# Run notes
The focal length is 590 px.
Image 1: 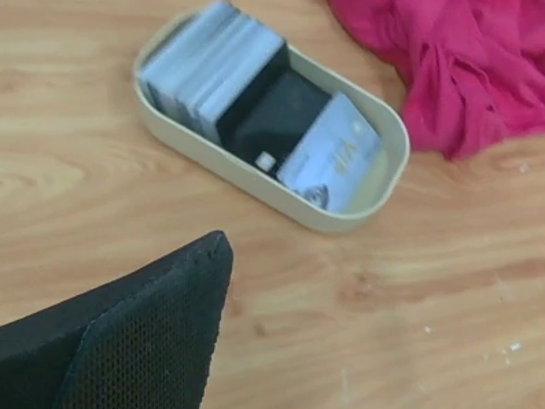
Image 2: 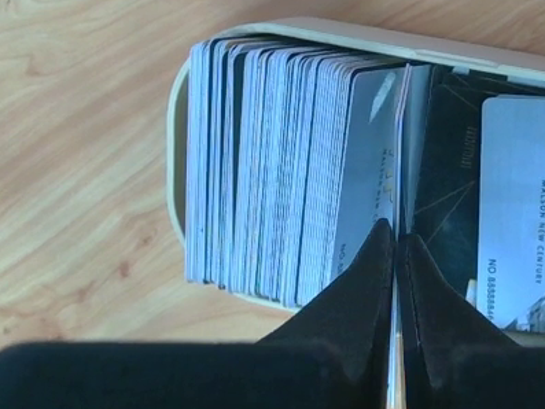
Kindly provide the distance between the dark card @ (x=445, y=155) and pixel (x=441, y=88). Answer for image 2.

2.3 cm

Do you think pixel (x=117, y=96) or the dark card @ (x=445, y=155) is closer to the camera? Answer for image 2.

the dark card @ (x=445, y=155)

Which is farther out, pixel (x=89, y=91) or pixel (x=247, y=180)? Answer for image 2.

pixel (x=89, y=91)

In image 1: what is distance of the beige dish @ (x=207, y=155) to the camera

41.5 cm

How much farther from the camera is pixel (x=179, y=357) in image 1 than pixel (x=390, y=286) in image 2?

2.2 cm

